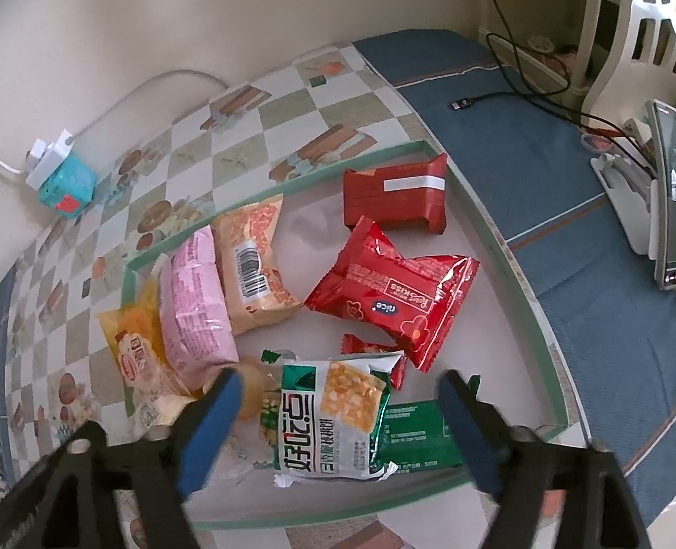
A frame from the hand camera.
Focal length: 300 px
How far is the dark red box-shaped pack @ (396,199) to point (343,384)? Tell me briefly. Best guess: 120 millimetres.
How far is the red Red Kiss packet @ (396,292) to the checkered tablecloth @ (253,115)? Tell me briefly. Best guess: 290 millimetres.
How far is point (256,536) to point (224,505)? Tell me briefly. Best guess: 33 millimetres.
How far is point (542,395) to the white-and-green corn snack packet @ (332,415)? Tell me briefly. Best guess: 133 millimetres.
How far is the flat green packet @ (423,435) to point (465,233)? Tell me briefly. Best guess: 138 millimetres.
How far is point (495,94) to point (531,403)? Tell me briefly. Best guess: 310 millimetres.
